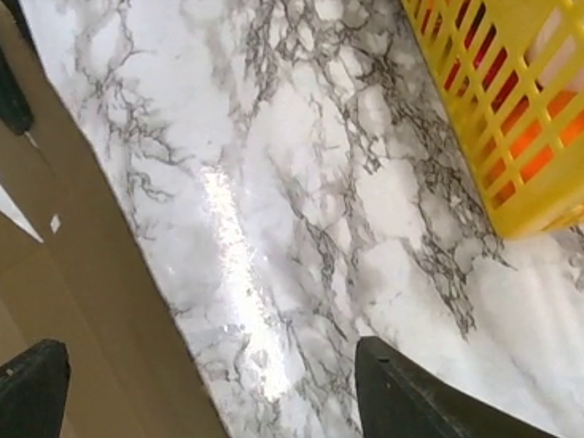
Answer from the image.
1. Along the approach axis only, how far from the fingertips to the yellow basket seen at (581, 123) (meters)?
Approximately 0.146 m.
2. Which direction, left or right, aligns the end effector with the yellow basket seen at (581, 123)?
Right.
